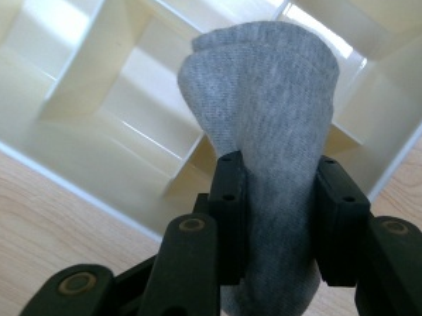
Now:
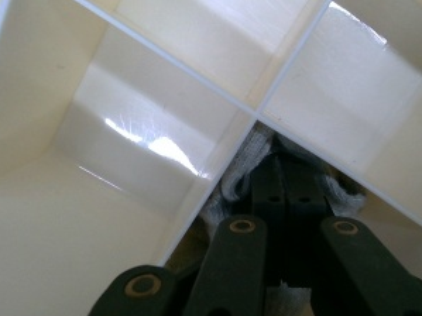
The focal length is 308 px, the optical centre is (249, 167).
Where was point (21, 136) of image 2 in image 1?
[89, 89]
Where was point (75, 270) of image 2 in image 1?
[124, 172]
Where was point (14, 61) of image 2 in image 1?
[100, 31]
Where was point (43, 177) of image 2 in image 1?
[96, 124]
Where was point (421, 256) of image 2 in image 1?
[356, 160]
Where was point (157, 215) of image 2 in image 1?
[175, 161]
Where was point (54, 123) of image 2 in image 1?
[106, 88]
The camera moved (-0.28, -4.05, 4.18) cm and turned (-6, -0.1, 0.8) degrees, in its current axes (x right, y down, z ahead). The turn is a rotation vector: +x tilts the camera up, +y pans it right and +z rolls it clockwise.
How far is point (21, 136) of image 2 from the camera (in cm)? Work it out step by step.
Same point in image 1: (89, 89)
Lens distortion: small
Without the rotation = (89, 89) rotated by (6, 0.1, -0.8) degrees = (83, 56)
Parallax in y = 56 - 136 = -80 px
Pixels from centre = 56 - 167 = -111 px
Depth = (focal length × move down - pixels from centre × move ahead) / parallax = (308 × (-4.05) - (-111) × 4.18) / (-80) = (-1247.4 - (-463.98)) / (-80) = -783.42 / (-80) = 9.8 cm
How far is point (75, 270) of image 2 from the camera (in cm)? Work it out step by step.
Same point in image 1: (124, 172)
Lens distortion: small
Without the rotation = (124, 172) rotated by (6, 0.1, -0.8) degrees = (124, 141)
Parallax in y = 141 - 270 = -129 px
Pixels from centre = 141 - 167 = -26 px
Depth = (focal length × move down - pixels from centre × move ahead) / parallax = (308 × (-4.05) - (-26) × 4.18) / (-129) = (-1247.4 - (-108.68)) / (-129) = -1138.72 / (-129) = 8.8 cm
